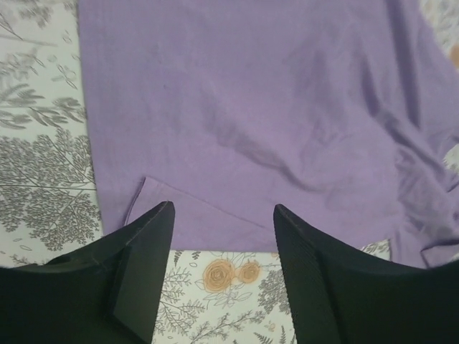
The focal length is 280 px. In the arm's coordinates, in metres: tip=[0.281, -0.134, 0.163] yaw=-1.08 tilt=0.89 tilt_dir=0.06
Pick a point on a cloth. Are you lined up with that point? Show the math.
Cloth: pixel (314, 107)
Spot straight below the gripper: (156, 180)
Offset right in the image ~ 0.197 m
Offset up in the image ~ 0.084 m
Image right, in the arm's axes = (cos(yaw), sin(yaw)) = (cos(-1.08), sin(-1.08)) = (0.471, -0.882)
Image up, in the arm's axes = (-sin(yaw), cos(yaw)) = (0.882, 0.471)
Move = offset right * image right + offset up * image up = 0.197 * (0.471, -0.882) + 0.084 * (0.882, 0.471) = (0.167, -0.134) m
New position = tip + move = (0.281, -0.134) + (0.167, -0.134) = (0.448, -0.268) m
Length of the move = sqrt(0.167**2 + (-0.134)**2) = 0.214 m
Lined up (within 0.02 m)? 0.214 >= 0.02, so no
